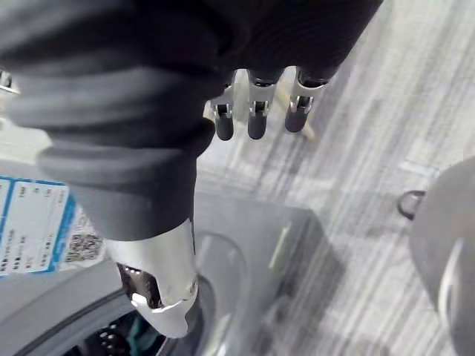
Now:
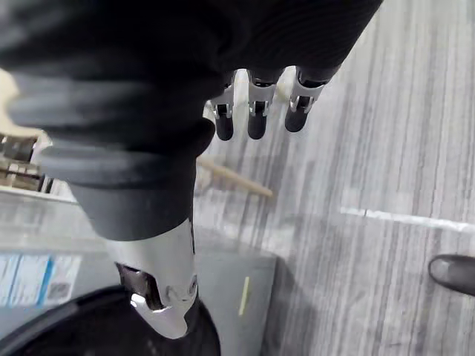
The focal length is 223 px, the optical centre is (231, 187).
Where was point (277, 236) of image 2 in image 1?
[311, 185]
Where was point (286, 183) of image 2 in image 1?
[333, 124]
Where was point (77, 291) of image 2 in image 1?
hidden
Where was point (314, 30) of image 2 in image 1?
on the gripper
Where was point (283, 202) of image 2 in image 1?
[325, 147]
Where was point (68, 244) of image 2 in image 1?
hidden
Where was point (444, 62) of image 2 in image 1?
out of view
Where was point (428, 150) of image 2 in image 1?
out of view
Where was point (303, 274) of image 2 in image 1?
[338, 229]
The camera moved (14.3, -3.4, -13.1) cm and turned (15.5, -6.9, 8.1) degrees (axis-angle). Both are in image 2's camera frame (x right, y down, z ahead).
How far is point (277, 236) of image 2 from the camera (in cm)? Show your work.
In image 1: (311, 185)
Lens distortion: small
Corrected for the turn = (311, 185) rotated by (-15.5, 6.9, -8.1) degrees = (349, 234)
Disparity in x = 349 − 277 = 72 px
Pixels from centre = 349 − 231 = 118 px
Depth = (focal length × move right − pixels from centre × move ahead) ÷ disparity = (223 × 14.3 − 118 × (-13.1)) ÷ 72 = (3188.9 − (-1545.8)) ÷ 72 = 4734.7 ÷ 72 = 65.8 cm
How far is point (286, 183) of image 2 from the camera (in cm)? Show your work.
In image 1: (333, 124)
Lens distortion: small
Corrected for the turn = (333, 124) rotated by (-15.5, 6.9, -8.1) degrees = (356, 168)
Disparity in x = 356 − 286 = 70 px
Pixels from centre = 356 − 231 = 125 px
Depth = (focal length × move right − pixels from centre × move ahead) ÷ disparity = (223 × 14.3 − 125 × (-13.1)) ÷ 70 = (3188.9 − (-1637.5)) ÷ 70 = 4826.4 ÷ 70 = 68.9 cm
